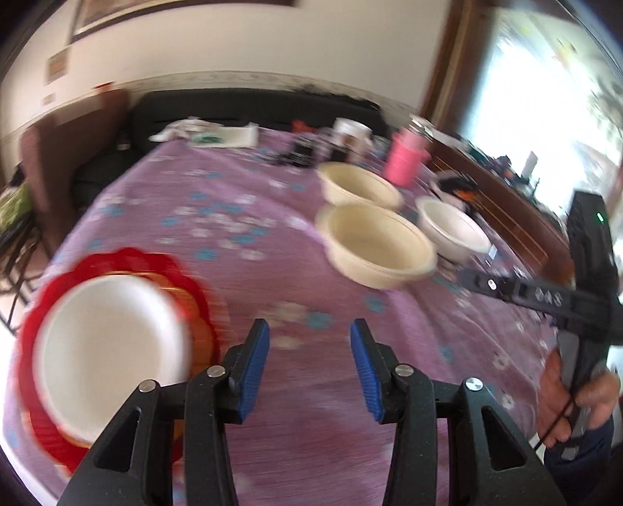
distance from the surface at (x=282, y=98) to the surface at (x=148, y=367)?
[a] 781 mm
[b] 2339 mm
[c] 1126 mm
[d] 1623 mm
d
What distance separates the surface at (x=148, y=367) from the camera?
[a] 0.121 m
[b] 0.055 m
a
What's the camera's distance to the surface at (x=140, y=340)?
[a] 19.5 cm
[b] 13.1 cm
b
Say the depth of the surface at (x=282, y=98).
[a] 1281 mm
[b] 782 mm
a
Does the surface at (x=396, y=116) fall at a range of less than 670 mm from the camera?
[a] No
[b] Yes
a
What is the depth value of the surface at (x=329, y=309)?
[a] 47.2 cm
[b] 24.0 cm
b
